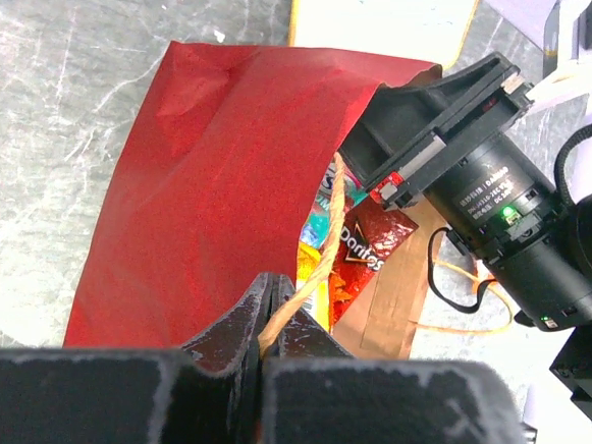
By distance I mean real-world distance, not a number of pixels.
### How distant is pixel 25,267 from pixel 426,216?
38.4 centimetres.

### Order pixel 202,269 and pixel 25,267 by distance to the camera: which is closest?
Pixel 202,269.

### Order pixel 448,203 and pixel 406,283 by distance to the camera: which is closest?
Pixel 448,203.

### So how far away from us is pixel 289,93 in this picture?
22.3 centimetres.

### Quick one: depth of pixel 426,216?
39.0 centimetres.

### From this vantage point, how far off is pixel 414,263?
39.8 centimetres.

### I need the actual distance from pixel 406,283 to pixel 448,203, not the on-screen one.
19.2 centimetres.

